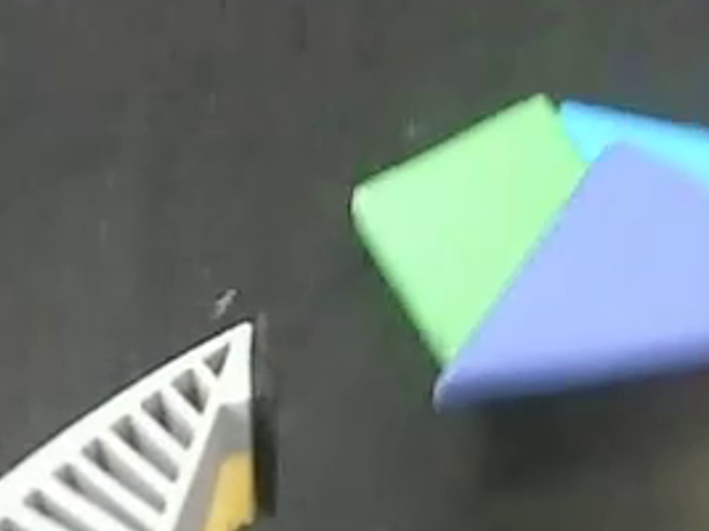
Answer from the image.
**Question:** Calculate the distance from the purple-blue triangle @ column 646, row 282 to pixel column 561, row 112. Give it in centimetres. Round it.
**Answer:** 4

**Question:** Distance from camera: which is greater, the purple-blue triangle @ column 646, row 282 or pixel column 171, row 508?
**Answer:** purple-blue triangle @ column 646, row 282

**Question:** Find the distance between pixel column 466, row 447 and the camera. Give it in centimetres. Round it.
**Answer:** 18

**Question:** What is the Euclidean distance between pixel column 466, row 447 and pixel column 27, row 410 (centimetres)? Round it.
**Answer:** 7

